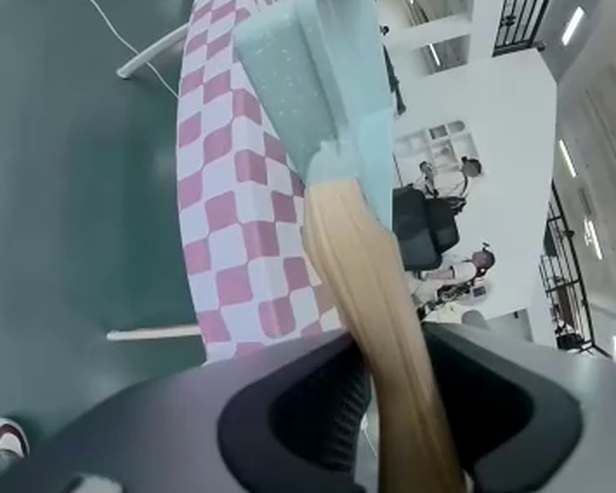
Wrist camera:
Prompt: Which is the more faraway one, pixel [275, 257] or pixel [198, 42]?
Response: pixel [198, 42]

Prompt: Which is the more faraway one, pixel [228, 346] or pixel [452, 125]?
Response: pixel [452, 125]

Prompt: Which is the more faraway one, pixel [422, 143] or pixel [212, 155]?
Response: pixel [422, 143]

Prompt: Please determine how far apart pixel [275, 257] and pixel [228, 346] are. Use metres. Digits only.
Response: 0.203

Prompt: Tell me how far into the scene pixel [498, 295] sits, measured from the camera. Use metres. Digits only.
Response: 3.116

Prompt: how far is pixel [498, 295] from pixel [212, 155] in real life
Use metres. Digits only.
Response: 3.990

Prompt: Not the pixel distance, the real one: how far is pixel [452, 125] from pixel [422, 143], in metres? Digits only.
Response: 0.537

